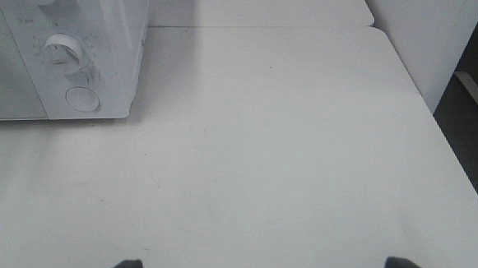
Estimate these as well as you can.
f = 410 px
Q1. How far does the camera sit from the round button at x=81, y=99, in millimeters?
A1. 473 mm

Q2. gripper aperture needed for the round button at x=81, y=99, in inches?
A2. 1.4 in

